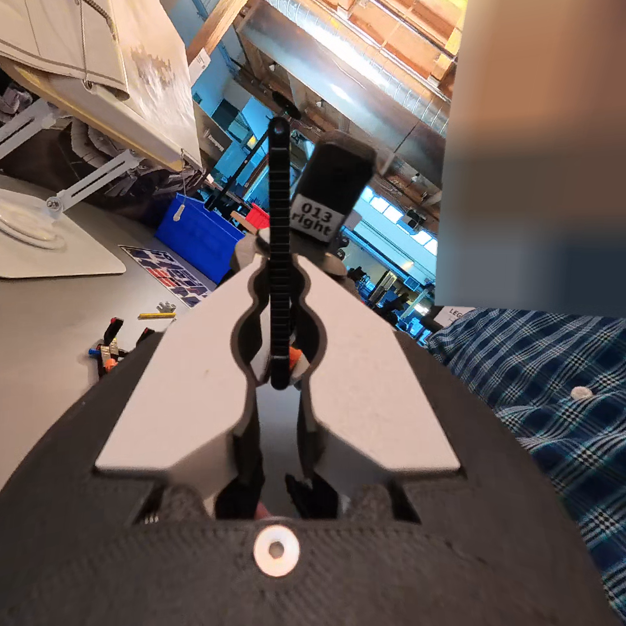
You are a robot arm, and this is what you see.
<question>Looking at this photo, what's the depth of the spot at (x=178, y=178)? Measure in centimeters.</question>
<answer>73.9 cm</answer>
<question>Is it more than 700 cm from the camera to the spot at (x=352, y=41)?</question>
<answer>No</answer>
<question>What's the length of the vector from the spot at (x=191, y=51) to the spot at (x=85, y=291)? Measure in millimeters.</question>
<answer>4918 mm</answer>
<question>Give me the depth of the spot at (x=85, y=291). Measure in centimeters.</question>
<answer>36.9 cm</answer>
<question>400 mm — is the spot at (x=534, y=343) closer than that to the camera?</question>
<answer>Yes</answer>
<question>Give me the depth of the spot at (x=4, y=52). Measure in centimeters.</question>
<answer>20.5 cm</answer>
